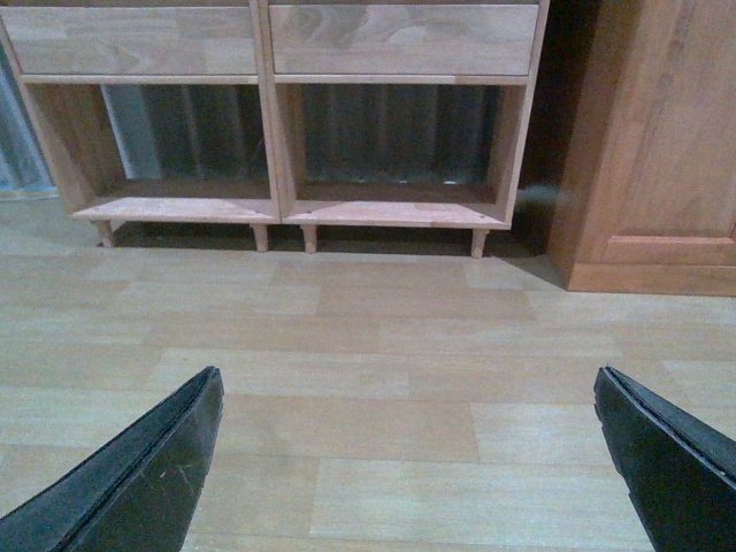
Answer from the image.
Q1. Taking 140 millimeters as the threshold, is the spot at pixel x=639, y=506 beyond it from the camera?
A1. No

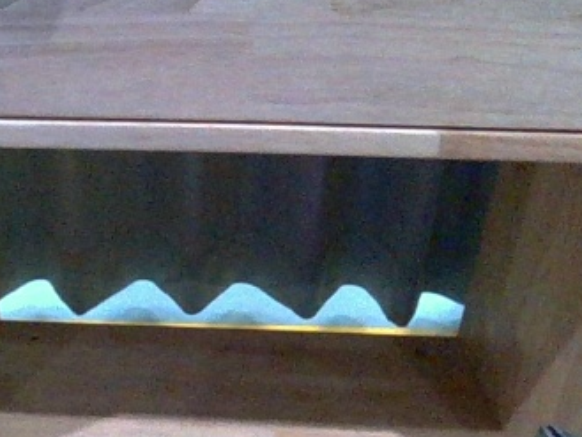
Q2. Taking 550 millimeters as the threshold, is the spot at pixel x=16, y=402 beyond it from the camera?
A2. Yes

